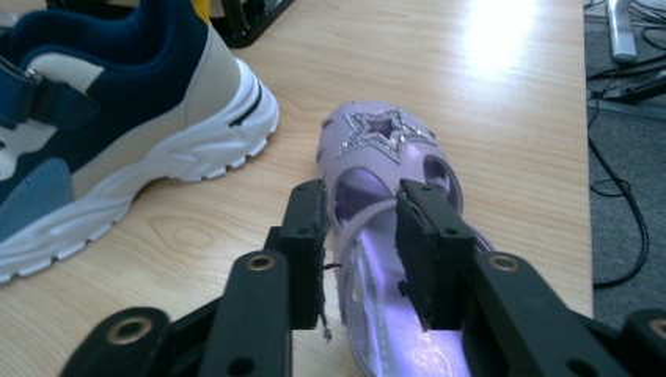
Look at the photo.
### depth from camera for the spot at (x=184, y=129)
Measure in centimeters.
Depth: 19.4 centimeters.

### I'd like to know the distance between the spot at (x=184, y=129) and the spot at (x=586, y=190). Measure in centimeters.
About 23.3 centimeters.

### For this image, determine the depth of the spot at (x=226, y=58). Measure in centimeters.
19.9 centimeters.

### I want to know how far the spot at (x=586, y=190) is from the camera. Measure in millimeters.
Approximately 194 millimeters.

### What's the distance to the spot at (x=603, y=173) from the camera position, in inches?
Around 37.1 inches.

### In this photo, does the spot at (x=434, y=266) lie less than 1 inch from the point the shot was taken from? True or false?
False

